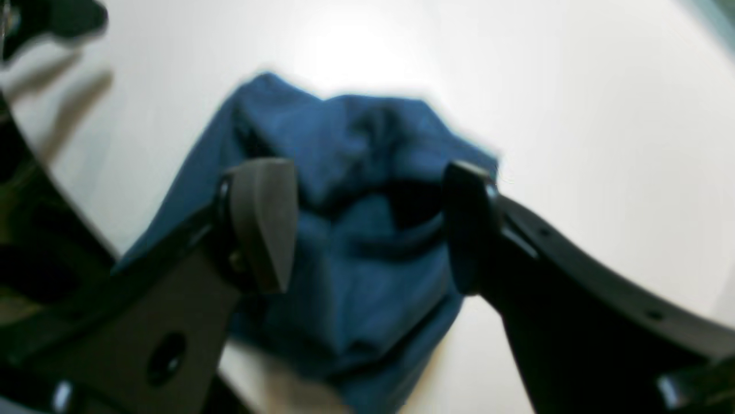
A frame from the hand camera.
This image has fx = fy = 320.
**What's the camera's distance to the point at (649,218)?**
29.2 centimeters.

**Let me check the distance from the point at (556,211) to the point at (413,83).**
17.1 centimeters.

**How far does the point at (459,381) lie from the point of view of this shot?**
23.4 centimeters.

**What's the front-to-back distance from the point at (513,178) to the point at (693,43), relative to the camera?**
7.4 centimeters.

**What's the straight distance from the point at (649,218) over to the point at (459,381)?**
23.6 centimeters.

